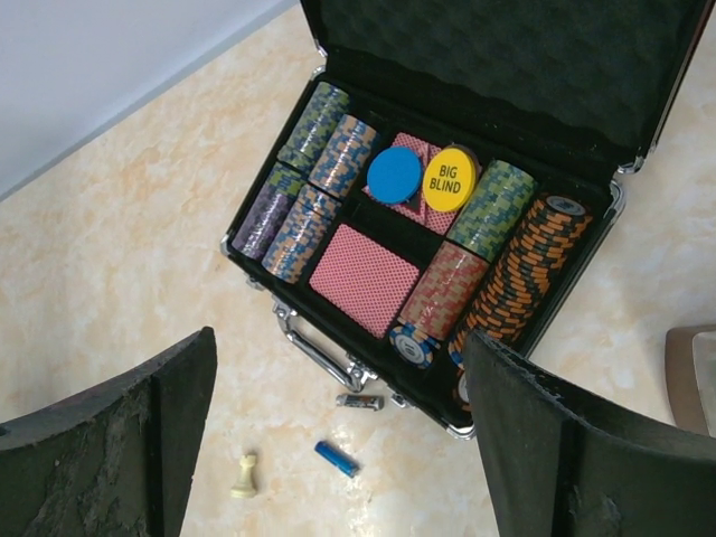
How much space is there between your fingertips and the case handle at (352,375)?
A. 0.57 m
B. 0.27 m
B.
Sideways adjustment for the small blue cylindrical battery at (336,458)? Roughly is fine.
0.01 m left
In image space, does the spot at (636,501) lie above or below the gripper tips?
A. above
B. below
B.
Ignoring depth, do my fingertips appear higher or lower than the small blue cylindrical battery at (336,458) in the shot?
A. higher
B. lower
A.
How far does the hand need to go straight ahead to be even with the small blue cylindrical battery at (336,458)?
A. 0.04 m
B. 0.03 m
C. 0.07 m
C.
